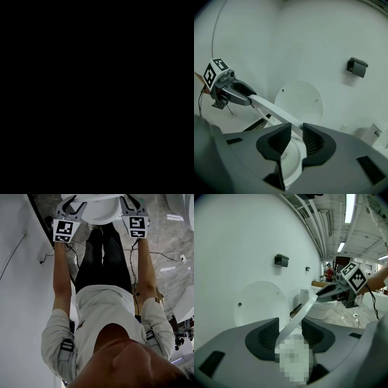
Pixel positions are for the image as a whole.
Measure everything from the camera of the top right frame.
How far does the surface at [319, 97] lie from the point of view of this shot (cm)? Answer in JSON.
=> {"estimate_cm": 30.4}
From this vantage point, how far off is the surface at [252, 61] (cm)? Answer in JSON.
=> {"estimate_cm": 59.6}
Estimate how far from the lens the lid seen at [300, 99] is. [cm] Answer in JSON.
=> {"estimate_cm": 37.1}
How far away from the viewer does the surface at [320, 75] sit (cm)? Answer in JSON.
=> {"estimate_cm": 50.9}
Is the surface at [260, 87] set back farther from the camera than the surface at [246, 85]? Answer in JSON.
=> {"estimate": true}
What's the depth of the surface at [346, 109] in this frame (cm)? Answer in JSON.
=> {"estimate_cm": 45.1}
